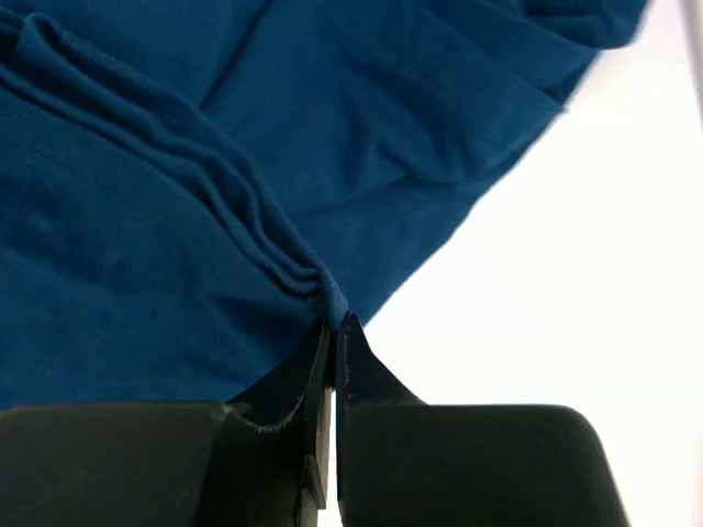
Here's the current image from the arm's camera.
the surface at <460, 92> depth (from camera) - 17.3 cm
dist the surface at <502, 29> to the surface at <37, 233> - 18.6 cm
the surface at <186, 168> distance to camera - 14.3 cm
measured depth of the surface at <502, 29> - 17.4 cm
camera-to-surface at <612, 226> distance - 26.8 cm
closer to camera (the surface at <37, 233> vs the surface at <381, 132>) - The surface at <37, 233>
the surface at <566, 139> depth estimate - 23.3 cm
